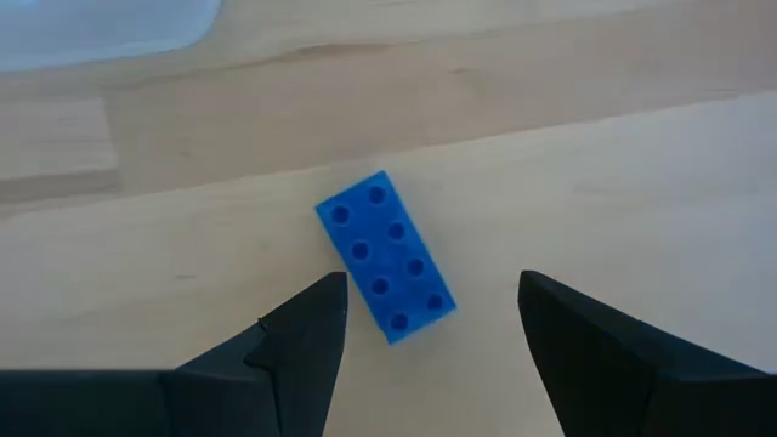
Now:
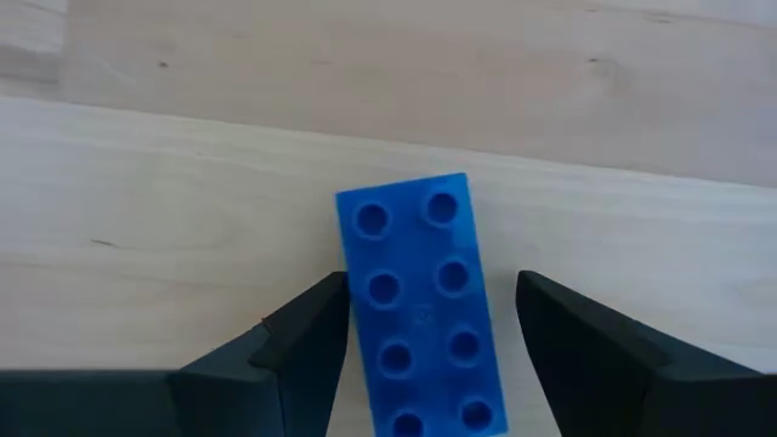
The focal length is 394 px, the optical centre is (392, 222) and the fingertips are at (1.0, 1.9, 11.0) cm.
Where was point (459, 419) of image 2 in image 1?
[426, 307]
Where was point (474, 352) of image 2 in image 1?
[422, 269]
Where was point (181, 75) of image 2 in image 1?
[195, 158]
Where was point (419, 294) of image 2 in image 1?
[380, 247]
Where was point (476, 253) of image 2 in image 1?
[406, 214]
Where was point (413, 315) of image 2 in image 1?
[380, 260]
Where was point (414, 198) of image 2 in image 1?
[360, 194]
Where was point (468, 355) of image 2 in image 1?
[418, 271]
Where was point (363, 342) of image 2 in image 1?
[358, 282]
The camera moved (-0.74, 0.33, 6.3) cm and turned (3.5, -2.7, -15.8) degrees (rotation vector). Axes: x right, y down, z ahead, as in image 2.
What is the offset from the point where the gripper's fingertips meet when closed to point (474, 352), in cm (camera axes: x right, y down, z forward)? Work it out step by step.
Same point in image 1: (422, 269)
Lens distortion: small
Corrected for the turn = (422, 269) rotated by (-3.5, 2.7, 15.8) degrees = (423, 303)
Parallax in x = 423 − 474 = -51 px
Pixels from centre = 423 − 392 = 31 px
Depth = (focal length × move right − pixels from centre × move ahead) / parallax = (394 × (-0.74) − 31 × 6.3) / (-51) = (-291.56 − 195.3) / (-51) = -486.86 / (-51) = 9.5 cm
Right of the camera = (x − centre x) × depth / focal length = (474 − 392) × 9.5 / 394 = 2.0 cm
Down from the camera = (y − centre y) × depth / focal length = (352 − 222) × 9.5 / 394 = 3.1 cm
Offset = (right, down, depth) − fingertips = (2.0, 3.1, 9.5) − (1.0, 1.9, 11.0) = (1.0, 1.2, -1.5) cm
Is that point where the fingertips would close? yes
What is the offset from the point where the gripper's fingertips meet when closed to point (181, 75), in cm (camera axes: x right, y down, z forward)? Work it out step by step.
Same point in image 1: (195, 158)
Lens distortion: small
Corrected for the turn = (195, 158) rotated by (-3.5, 2.7, 15.8) degrees = (240, 136)
Parallax in y = 136 − 75 = 61 px
Pixels from centre = 136 − 222 = -86 px
Depth = (focal length × move down − pixels from centre × move ahead) / parallax = (394 × 0.33 − (-86) × 6.3) / 61 = (130.02 − (-541.8)) / 61 = 671.82 / 61 = 11.0 cm
Right of the camera = (x − centre x) × depth / focal length = (181 − 392) × 11.0 / 394 = -5.9 cm
Down from the camera = (y − centre y) × depth / focal length = (75 − 222) × 11.0 / 394 = -4.1 cm
Offset = (right, down, depth) − fingertips = (-5.9, -4.1, 11.0) − (1.0, 1.9, 11.0) = (-6.9, -6.0, 0.0) cm
Is that point where the fingertips would close? no
